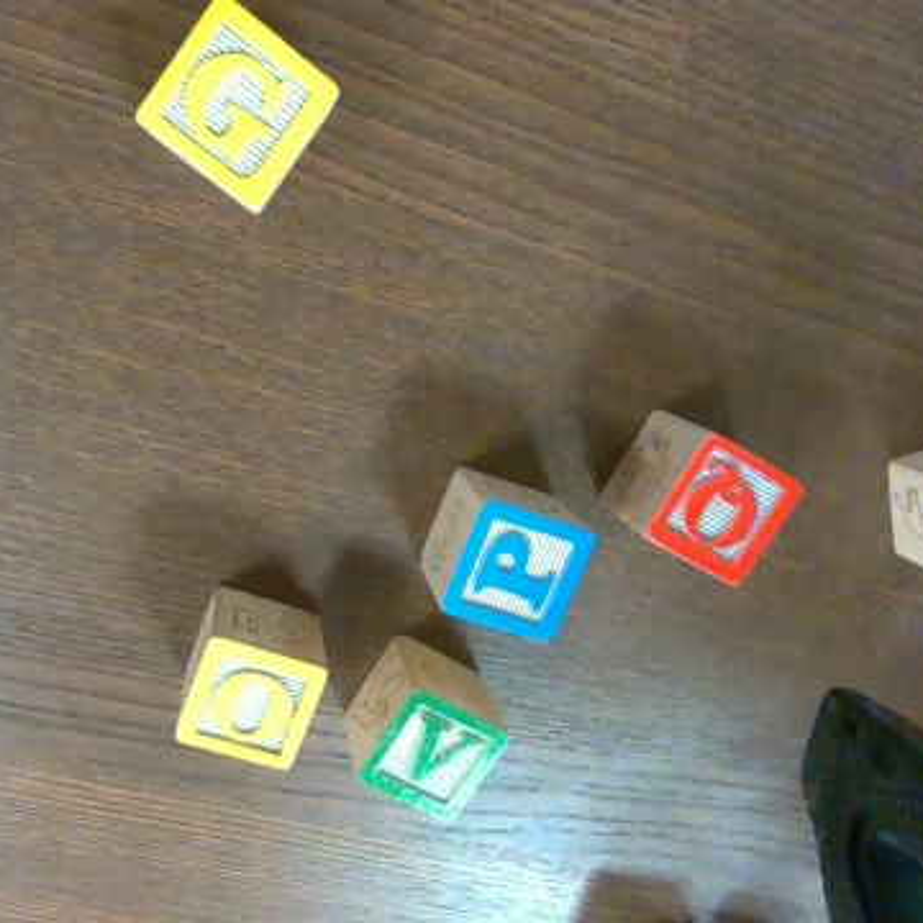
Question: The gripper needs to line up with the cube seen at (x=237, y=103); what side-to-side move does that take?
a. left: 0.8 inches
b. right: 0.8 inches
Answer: a

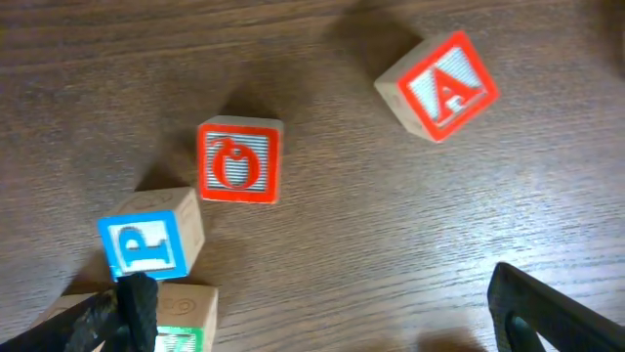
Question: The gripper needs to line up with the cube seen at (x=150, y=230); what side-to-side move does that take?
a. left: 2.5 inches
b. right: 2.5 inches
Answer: a

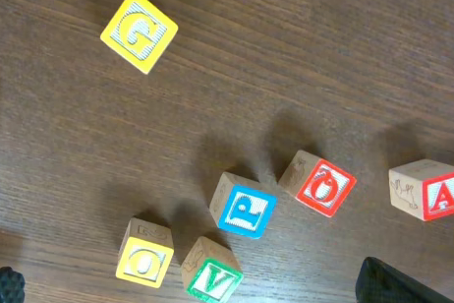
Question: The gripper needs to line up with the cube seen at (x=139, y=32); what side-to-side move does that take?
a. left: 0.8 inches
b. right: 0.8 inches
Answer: a

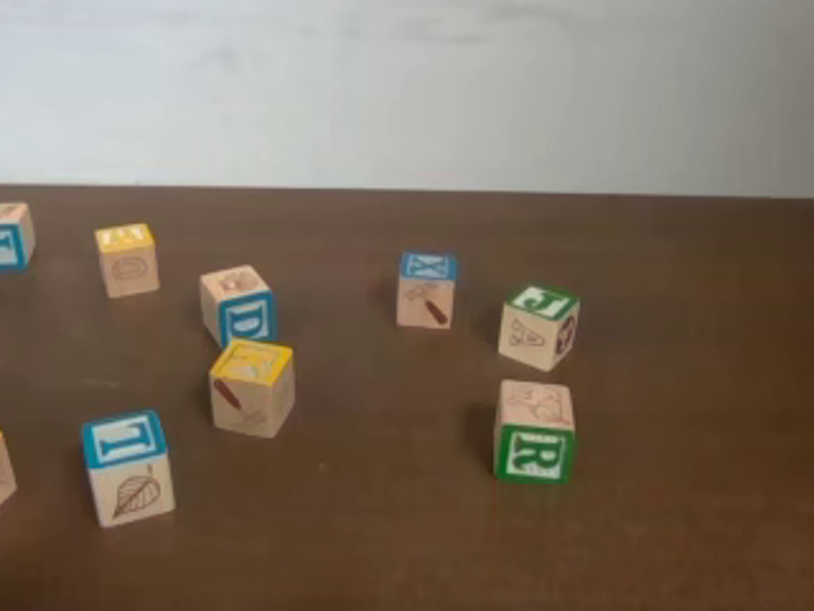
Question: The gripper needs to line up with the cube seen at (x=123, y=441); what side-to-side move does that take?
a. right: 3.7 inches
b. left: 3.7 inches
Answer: b

